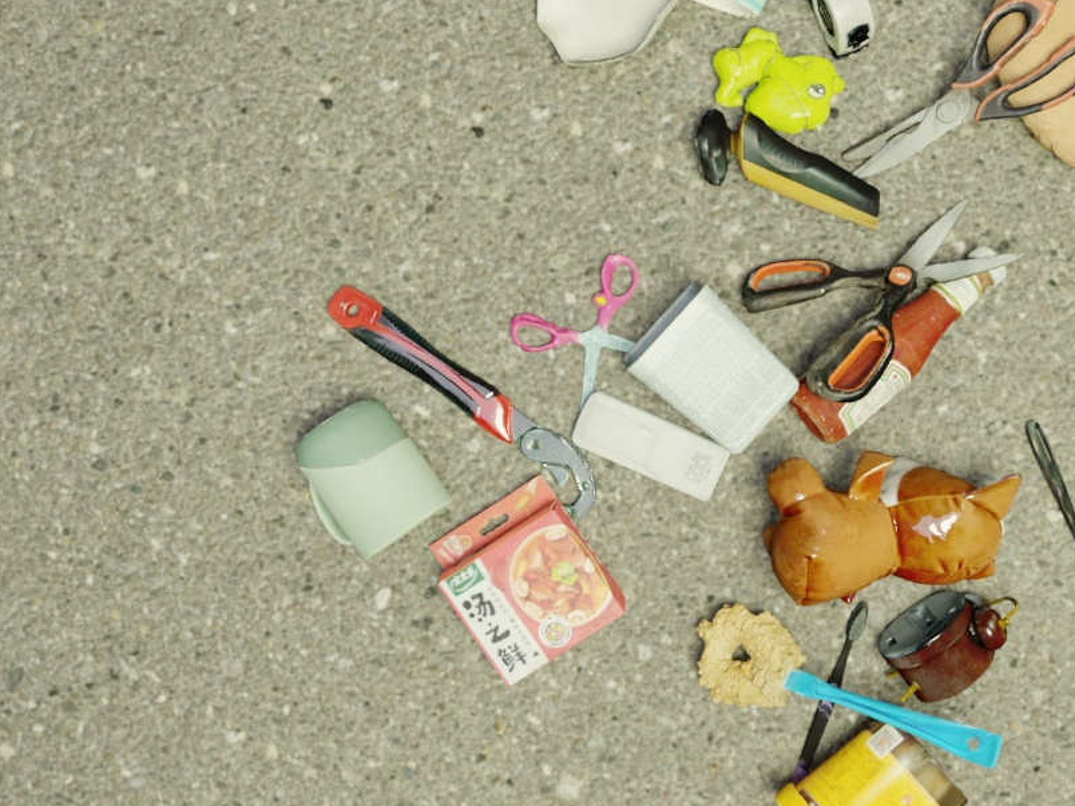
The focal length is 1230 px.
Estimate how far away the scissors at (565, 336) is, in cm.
100.9
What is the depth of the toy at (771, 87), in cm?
100.3
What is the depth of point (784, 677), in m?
0.934
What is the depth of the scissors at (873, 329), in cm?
97.8
